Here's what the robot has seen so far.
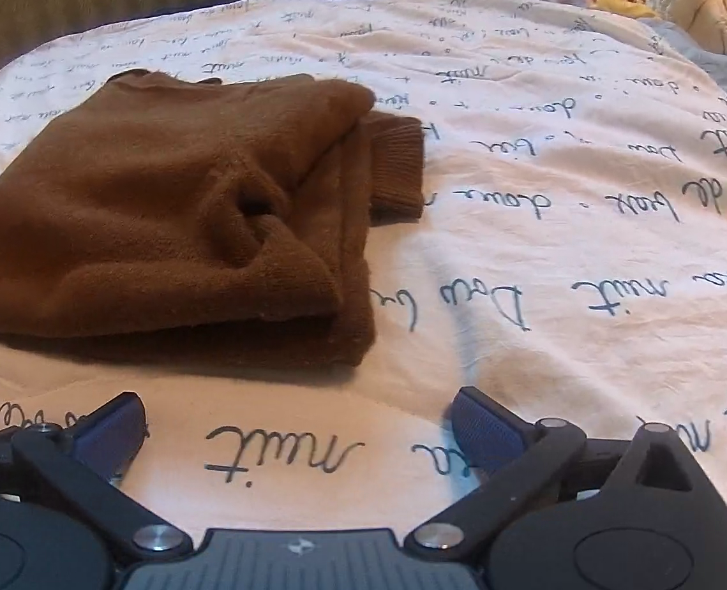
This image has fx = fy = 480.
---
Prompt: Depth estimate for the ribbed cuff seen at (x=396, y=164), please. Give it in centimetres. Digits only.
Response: 21.8

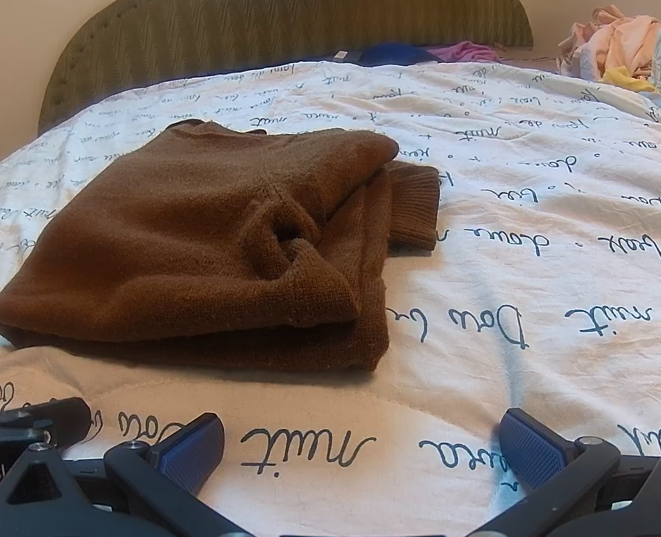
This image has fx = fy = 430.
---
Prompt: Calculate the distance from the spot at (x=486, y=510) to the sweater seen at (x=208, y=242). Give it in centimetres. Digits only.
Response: 15.5

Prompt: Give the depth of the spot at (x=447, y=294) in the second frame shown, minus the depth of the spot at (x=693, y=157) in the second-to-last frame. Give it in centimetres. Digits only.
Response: -4.0

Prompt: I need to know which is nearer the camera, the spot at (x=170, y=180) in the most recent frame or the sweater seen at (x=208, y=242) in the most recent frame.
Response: sweater seen at (x=208, y=242) in the most recent frame

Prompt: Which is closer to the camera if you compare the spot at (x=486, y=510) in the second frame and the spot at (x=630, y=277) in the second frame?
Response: spot at (x=486, y=510) in the second frame

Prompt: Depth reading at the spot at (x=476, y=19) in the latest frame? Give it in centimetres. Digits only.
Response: 153.9

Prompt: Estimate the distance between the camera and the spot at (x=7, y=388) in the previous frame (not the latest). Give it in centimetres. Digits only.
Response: 14.5

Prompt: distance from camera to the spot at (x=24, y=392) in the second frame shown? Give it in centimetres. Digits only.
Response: 15.8

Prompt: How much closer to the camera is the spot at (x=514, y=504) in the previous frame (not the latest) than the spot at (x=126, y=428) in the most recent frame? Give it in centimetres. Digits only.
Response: 7.9

